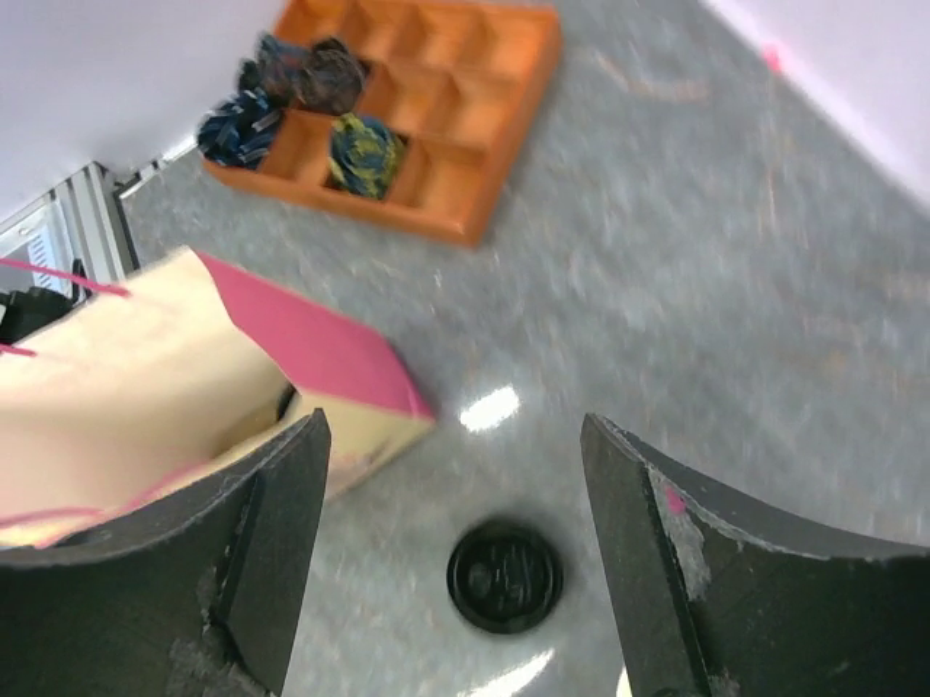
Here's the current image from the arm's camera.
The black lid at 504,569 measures 87 millimetres across.
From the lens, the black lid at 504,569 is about 459 millimetres away.
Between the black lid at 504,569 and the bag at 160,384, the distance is 310 millimetres.
